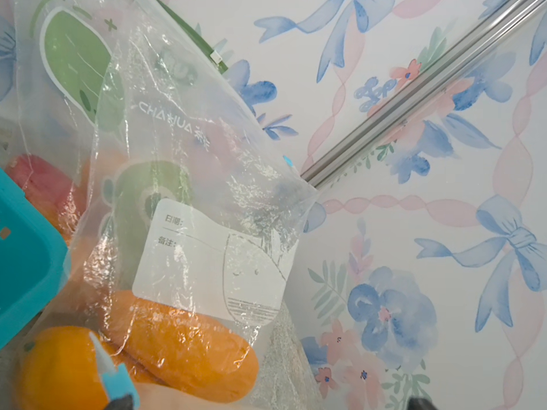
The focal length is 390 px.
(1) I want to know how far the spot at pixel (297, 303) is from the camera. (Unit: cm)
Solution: 75.4 cm
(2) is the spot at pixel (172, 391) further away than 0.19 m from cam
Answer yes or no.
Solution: yes
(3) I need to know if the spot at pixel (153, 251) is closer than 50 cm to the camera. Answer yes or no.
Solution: yes
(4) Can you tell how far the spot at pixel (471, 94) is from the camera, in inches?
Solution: 25.6 in
